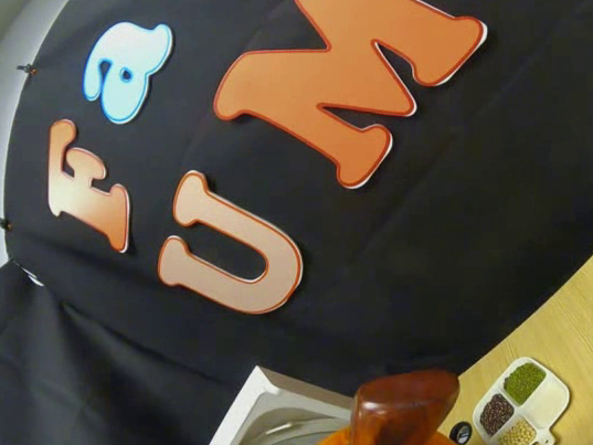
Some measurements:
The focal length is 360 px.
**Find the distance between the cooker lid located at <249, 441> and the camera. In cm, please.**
The camera is 21.3 centimeters from the cooker lid located at <249, 441>.

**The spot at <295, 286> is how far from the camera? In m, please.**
Close to 0.686 meters.

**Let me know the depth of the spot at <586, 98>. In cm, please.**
Maybe 40.3 centimeters.

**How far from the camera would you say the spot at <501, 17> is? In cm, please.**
It's 39.0 centimeters away.

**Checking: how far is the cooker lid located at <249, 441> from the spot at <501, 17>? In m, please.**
It comes to 0.677 meters.

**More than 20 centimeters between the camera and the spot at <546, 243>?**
yep

